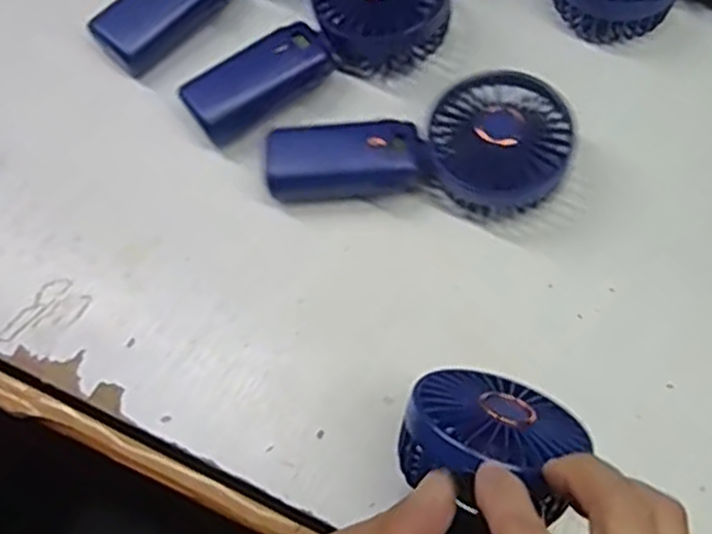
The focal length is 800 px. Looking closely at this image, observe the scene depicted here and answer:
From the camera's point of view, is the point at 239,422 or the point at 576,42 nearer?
the point at 239,422

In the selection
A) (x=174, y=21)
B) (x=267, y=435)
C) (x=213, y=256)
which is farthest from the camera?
(x=174, y=21)

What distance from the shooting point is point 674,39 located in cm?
54.3

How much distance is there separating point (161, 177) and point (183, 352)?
11.9 cm

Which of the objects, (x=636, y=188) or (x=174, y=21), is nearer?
(x=636, y=188)

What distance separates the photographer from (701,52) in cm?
53.7

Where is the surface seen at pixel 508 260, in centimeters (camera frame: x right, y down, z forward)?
(9.2, -0.4, 47.5)

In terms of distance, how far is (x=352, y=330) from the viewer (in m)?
0.465

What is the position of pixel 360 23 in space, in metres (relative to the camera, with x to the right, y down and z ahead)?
(0.005, -0.152, 0.517)

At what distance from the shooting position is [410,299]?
0.469m

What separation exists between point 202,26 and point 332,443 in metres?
0.303

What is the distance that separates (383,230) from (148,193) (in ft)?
0.483

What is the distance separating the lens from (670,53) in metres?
0.538

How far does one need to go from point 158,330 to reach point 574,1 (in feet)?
1.093

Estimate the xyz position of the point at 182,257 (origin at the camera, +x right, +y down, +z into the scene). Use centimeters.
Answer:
(-10.0, -0.5, 50.1)

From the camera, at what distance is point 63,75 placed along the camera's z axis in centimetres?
56.6

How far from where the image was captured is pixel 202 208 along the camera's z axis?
0.514 meters

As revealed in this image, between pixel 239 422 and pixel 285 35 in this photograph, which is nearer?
pixel 239 422

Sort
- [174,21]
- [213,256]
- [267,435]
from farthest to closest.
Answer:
1. [174,21]
2. [213,256]
3. [267,435]

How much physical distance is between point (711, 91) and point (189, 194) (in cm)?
35.2

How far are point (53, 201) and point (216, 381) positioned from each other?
0.527 ft

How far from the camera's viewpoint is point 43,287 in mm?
500

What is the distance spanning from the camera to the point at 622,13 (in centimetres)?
50.7
